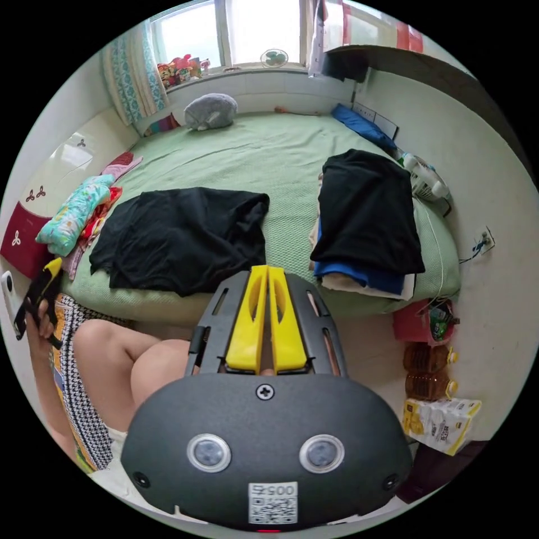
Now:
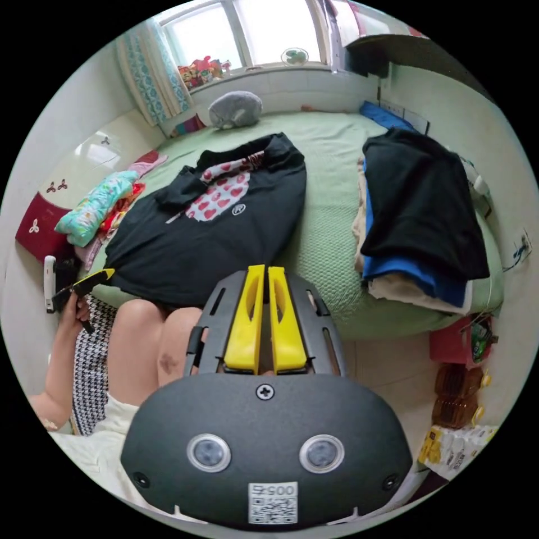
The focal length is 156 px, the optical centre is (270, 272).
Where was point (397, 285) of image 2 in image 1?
[341, 280]
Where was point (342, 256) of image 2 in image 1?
[302, 258]
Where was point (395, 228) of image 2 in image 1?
[335, 242]
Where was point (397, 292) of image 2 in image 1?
[342, 285]
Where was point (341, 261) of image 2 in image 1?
[301, 262]
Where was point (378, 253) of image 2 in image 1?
[323, 259]
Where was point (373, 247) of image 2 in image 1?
[318, 255]
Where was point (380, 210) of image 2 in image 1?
[325, 229]
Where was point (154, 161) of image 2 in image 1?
[128, 164]
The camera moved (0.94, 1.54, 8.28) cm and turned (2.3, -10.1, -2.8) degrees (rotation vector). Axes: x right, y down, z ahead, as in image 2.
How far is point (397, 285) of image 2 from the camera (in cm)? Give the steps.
In image 1: (341, 280)
Lens distortion: too large to triangulate
Depth: about 17.6 cm
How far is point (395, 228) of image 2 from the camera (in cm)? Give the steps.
In image 1: (335, 242)
Lens distortion: too large to triangulate
Depth: about 14.4 cm
